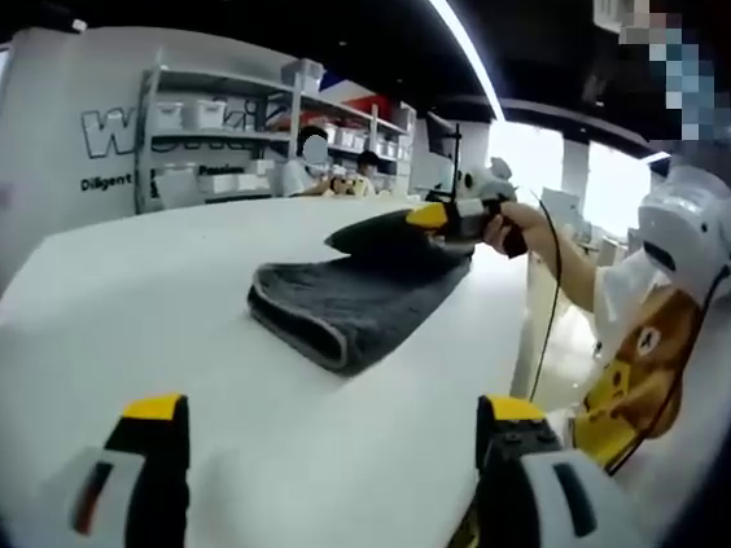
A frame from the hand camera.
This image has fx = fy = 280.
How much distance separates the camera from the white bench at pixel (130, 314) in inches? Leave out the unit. 8.8
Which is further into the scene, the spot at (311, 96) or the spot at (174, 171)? spot at (311, 96)
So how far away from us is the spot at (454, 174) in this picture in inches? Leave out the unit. 86.3
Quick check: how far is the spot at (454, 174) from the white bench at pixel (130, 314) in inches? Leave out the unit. 95.0
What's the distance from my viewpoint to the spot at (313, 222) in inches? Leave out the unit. 30.5
